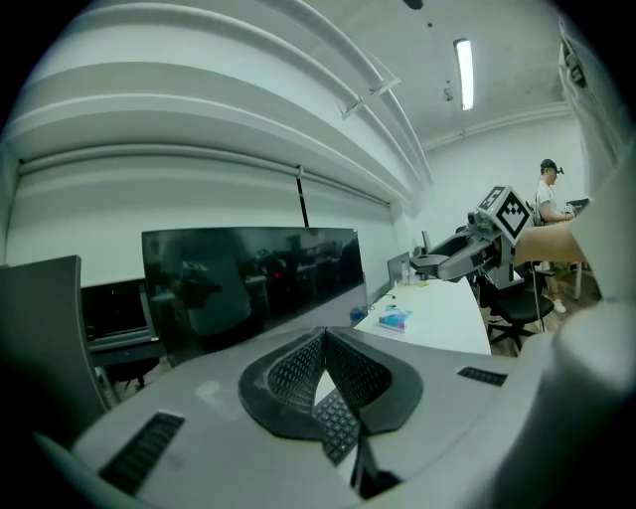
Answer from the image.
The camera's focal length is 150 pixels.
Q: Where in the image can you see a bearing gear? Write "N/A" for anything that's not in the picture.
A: N/A
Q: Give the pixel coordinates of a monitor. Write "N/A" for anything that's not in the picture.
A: column 247, row 284
